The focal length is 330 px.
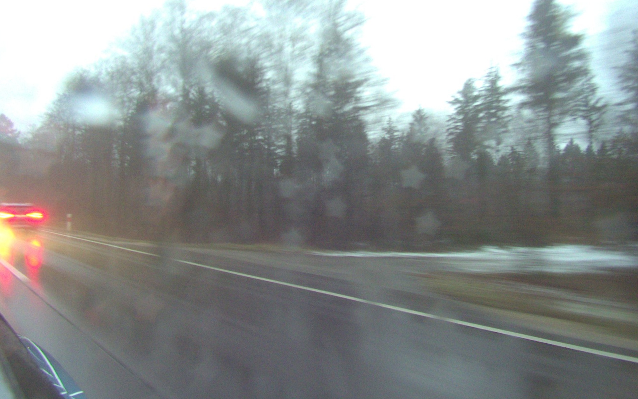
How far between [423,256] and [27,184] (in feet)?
257

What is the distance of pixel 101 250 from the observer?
11.2 metres

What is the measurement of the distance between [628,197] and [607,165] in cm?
253

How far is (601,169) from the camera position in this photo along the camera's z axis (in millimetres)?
10331

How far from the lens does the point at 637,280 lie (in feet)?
30.6

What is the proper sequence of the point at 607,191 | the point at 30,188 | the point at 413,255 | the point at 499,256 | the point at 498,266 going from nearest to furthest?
the point at 607,191
the point at 498,266
the point at 413,255
the point at 499,256
the point at 30,188

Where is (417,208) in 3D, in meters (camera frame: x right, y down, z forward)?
(5.69, 0.49, 19.42)

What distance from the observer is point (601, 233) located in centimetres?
840

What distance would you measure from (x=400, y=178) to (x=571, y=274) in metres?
9.58

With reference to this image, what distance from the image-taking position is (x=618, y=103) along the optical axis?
828cm

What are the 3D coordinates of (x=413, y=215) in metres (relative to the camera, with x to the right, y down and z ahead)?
(5.58, 0.93, 19.83)

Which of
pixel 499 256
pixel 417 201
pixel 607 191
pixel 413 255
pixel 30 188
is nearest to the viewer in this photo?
pixel 607 191

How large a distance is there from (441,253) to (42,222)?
2002 centimetres

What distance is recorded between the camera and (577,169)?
916 cm

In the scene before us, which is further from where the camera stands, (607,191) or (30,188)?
(30,188)

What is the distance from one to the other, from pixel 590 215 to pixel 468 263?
13.9 ft

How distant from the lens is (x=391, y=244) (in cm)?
1621

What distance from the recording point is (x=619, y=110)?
8.12 meters

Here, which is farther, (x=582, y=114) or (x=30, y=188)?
(x=30, y=188)

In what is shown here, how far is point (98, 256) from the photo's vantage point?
971cm

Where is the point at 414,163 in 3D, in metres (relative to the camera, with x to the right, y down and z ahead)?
(5.44, -1.99, 19.10)

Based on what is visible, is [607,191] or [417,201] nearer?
[607,191]

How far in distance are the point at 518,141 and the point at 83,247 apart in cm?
1423
